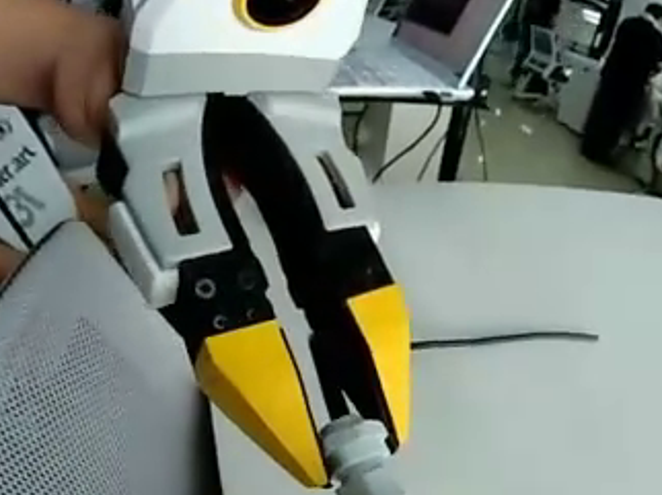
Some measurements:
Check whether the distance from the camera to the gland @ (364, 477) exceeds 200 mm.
no

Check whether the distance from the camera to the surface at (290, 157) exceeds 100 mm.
yes

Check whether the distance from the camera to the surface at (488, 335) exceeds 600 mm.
no

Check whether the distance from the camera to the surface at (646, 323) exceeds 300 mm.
yes

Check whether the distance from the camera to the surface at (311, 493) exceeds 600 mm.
no

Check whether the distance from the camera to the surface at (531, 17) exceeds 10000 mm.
no

